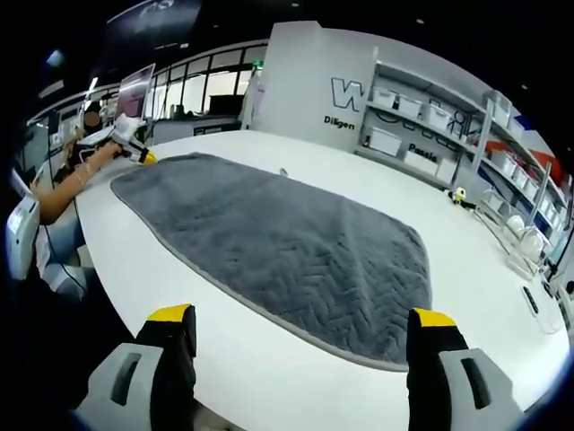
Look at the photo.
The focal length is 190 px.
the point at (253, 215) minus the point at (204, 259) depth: 0.090 metres
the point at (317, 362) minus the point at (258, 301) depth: -0.043 metres
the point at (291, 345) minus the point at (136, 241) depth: -0.053 metres
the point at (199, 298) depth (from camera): 0.165 metres
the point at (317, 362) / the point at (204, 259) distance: 0.166 metres
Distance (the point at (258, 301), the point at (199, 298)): 0.062 metres
